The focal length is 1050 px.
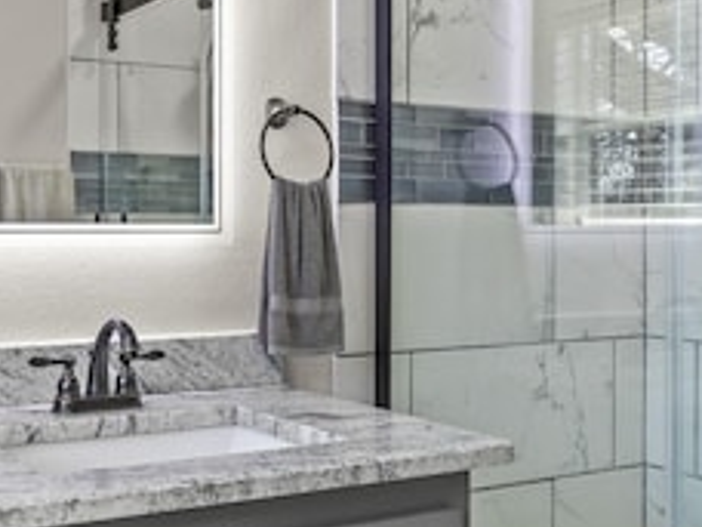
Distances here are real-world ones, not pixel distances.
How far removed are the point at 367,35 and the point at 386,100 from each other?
0.14 m

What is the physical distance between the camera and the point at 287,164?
6.83 ft

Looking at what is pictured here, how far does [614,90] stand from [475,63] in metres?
0.33

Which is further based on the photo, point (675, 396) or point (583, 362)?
point (583, 362)

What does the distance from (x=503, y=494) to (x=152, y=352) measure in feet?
2.39

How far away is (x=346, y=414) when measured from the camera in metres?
1.81

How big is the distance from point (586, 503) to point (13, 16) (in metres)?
1.31

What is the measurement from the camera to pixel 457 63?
2.09 metres

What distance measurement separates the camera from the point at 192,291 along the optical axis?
1.95 meters

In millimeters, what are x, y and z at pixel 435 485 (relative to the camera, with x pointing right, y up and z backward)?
(113, -319, -1573)

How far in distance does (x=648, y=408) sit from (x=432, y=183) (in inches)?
23.9

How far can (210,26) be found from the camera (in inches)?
77.4

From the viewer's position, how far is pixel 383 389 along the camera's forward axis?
222 cm

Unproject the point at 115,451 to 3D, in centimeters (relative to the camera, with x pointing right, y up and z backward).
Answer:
(-38, -31, -167)

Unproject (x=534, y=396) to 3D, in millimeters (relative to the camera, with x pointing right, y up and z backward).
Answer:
(321, -241, -2026)

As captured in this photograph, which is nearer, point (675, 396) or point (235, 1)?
point (675, 396)

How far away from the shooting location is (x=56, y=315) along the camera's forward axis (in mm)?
1787

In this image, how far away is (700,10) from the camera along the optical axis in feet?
5.14

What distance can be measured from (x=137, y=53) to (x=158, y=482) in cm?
89

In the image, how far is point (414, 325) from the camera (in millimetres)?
2177
